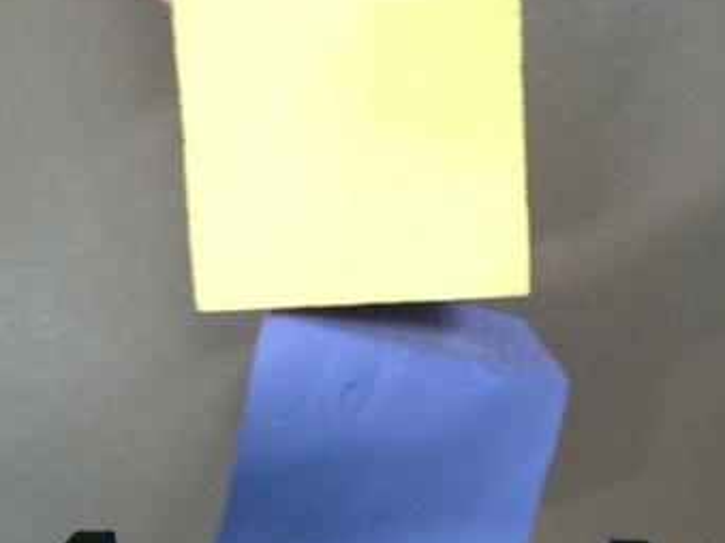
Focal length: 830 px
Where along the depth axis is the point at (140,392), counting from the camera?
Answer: Estimated at 8.6 inches.
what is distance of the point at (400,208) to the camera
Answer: The depth is 5.7 inches.
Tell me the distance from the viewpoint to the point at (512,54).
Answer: It's roughly 5.5 inches from the lens.
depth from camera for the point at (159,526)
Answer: Somewhere near 8.7 inches.
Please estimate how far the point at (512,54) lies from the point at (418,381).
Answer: Around 2.4 inches, point to point.
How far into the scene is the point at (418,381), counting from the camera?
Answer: Around 6.0 inches.
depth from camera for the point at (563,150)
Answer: Looks like 8.0 inches.
